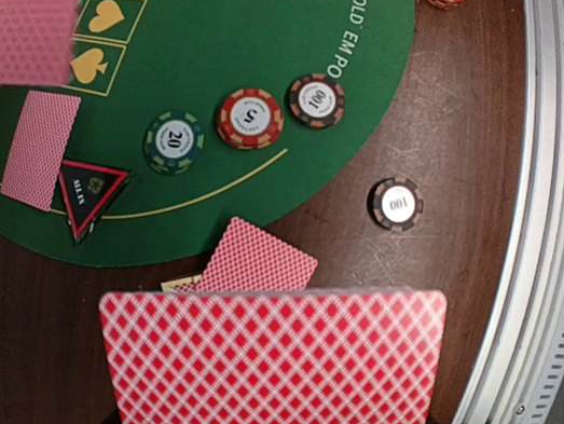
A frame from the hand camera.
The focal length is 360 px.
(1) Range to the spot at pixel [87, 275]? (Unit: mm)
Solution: 244 millimeters.
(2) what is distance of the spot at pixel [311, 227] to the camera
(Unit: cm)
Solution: 25.6 centimeters.
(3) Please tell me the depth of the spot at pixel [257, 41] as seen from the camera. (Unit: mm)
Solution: 251 millimeters.
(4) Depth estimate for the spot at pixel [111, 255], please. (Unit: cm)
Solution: 24.3 centimeters.
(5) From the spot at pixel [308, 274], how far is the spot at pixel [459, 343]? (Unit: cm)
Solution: 15.1 centimeters.
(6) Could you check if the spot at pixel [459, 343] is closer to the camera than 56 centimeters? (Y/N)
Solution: Y.
